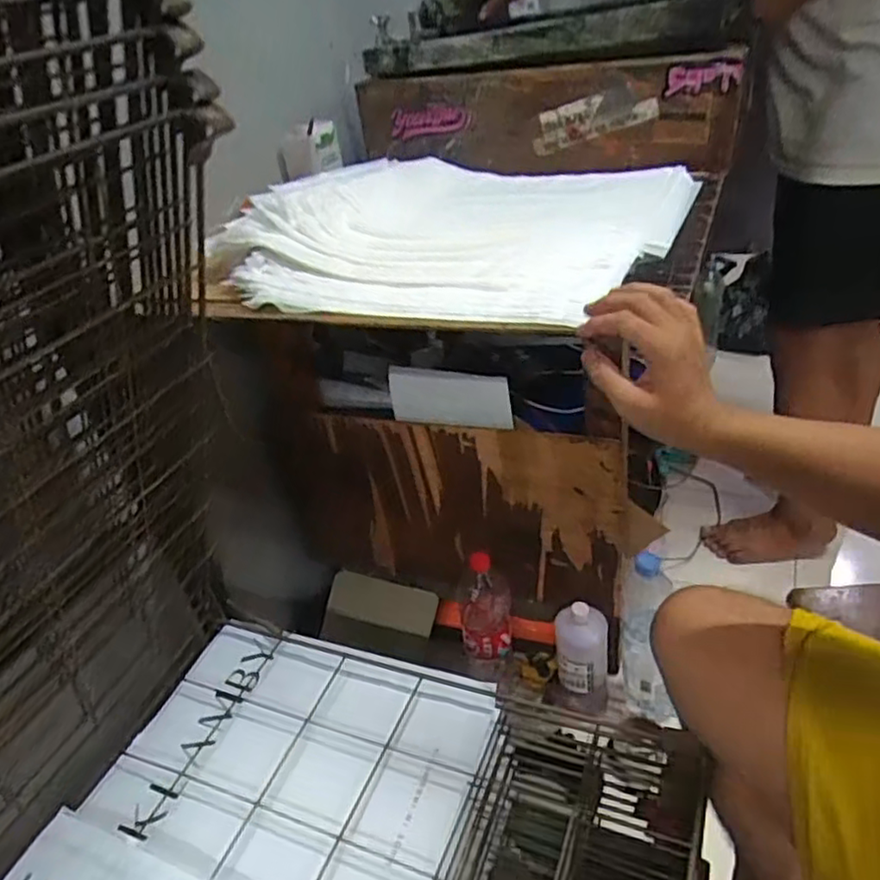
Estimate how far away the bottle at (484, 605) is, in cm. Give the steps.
Endpoints: (485, 551), (484, 660)
Real size ≈ 17.3 cm
Apparent size = √((485 − 484)² + (660 − 551)²) = 109 px
Focal length ≈ 660 px
Distance = focal length × real size ÷ apparent size = 660 × 17.3 ÷ 109 = 104.8 cm
